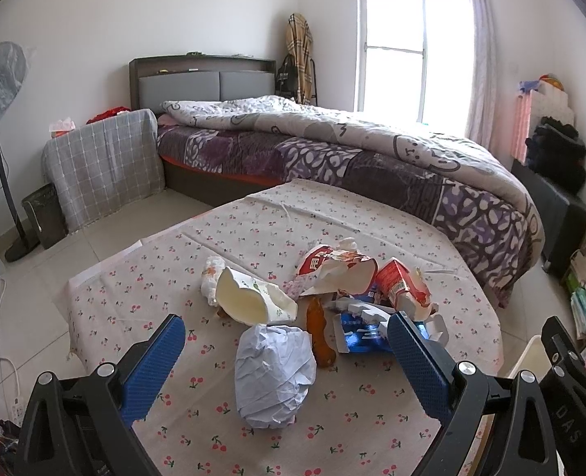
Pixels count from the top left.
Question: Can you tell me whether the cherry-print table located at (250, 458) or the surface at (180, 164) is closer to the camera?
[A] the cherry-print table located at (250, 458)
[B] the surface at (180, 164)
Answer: A

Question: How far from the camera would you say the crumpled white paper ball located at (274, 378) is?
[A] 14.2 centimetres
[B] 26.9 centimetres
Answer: A

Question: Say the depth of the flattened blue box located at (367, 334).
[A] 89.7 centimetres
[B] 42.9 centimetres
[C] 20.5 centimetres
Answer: C

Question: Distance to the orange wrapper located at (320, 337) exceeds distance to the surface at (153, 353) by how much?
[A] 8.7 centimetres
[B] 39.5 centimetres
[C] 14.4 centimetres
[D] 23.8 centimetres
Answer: C

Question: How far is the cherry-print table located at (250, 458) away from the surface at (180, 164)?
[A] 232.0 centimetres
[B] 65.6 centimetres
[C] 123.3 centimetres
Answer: C

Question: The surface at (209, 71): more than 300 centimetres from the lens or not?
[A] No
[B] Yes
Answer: A

